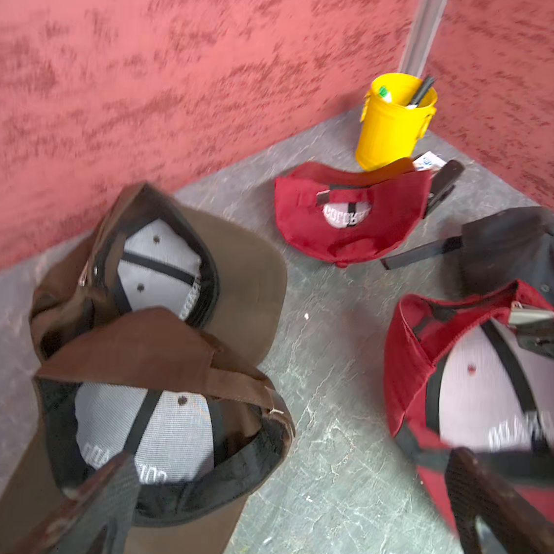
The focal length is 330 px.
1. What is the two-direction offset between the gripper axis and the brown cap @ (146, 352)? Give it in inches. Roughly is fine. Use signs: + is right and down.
(-4, 2)
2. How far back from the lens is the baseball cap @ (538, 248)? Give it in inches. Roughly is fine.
14
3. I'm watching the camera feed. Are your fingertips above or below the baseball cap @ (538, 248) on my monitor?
Below
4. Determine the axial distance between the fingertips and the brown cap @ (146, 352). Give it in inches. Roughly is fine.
5
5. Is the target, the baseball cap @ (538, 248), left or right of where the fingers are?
right
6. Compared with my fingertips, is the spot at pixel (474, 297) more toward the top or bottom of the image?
Top
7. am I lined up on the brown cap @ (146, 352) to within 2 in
No
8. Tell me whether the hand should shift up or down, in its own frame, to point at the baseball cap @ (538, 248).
down
